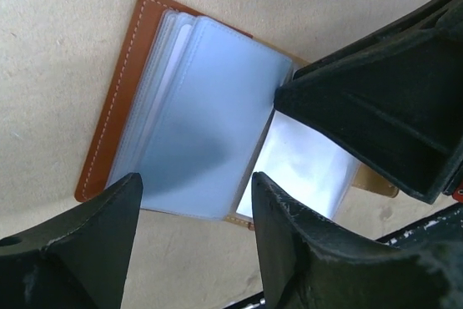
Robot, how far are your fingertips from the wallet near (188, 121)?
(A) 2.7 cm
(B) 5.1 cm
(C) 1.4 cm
A

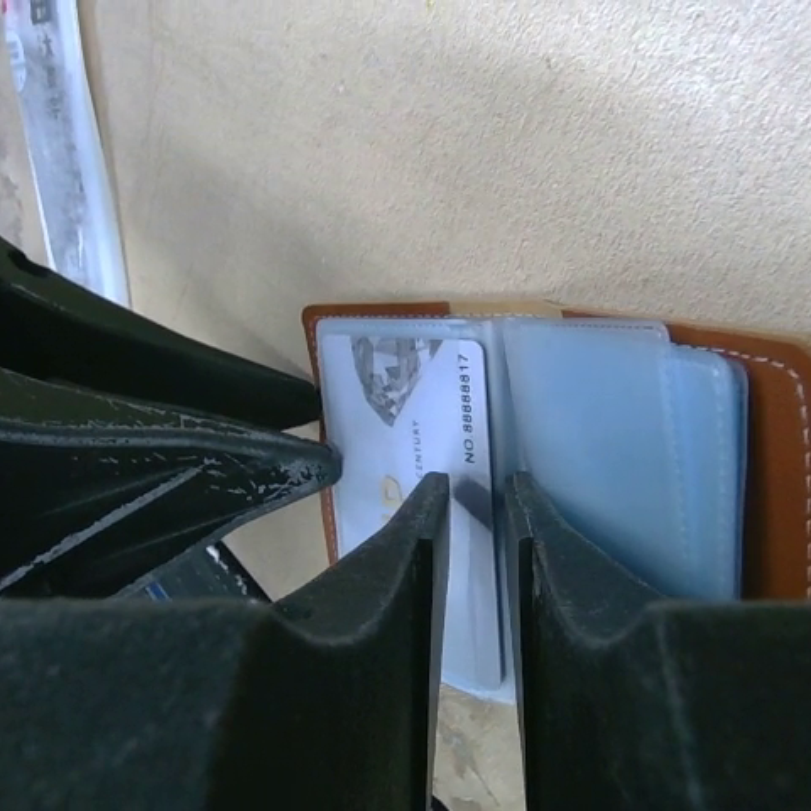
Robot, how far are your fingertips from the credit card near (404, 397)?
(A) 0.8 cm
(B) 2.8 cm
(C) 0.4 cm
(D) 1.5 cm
B

